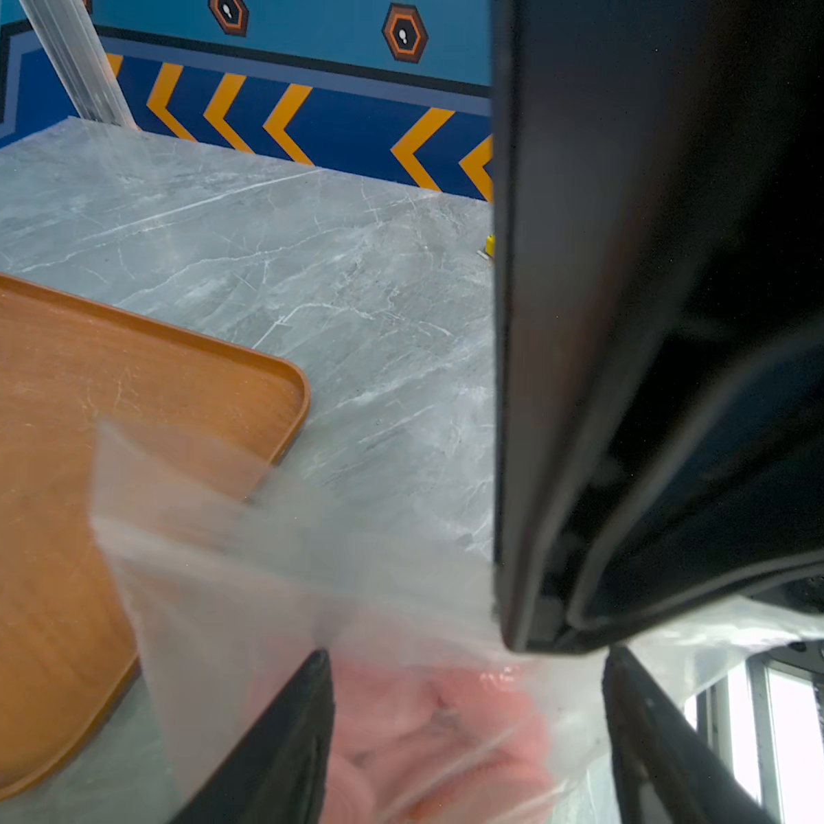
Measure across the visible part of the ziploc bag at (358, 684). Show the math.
Actual span ≈ 22.8 cm
Opposite edges: (115, 579), (581, 782)
Span in the image = √((581 - 115)² + (782 - 579)²) = 508 px
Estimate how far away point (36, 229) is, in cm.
40.1
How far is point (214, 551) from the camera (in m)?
0.23
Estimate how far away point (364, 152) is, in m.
0.54
